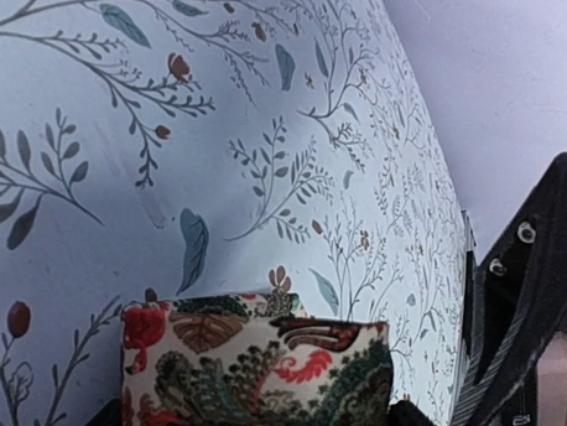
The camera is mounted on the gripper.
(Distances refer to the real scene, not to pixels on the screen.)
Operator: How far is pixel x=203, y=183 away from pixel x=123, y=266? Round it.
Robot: 0.05 m
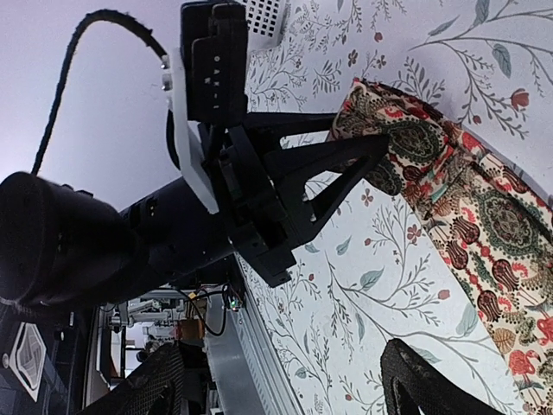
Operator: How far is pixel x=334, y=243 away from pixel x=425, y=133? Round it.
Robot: 0.15 m
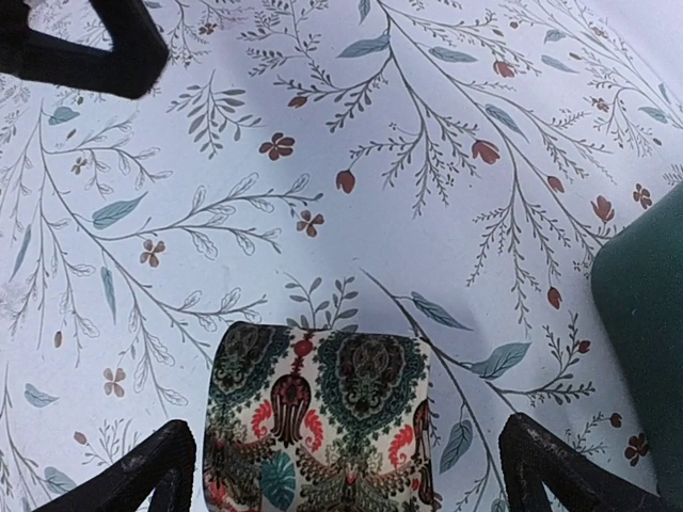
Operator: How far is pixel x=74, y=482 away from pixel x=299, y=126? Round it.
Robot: 0.21 m
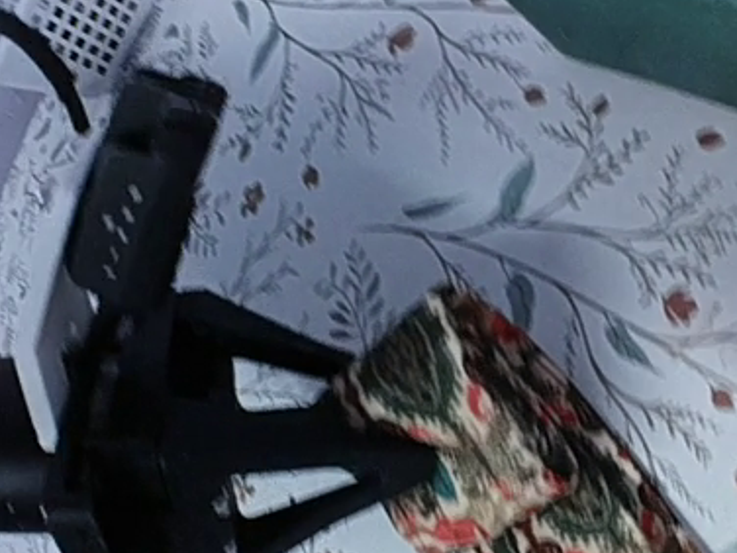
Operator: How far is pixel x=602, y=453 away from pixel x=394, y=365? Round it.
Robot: 0.07 m
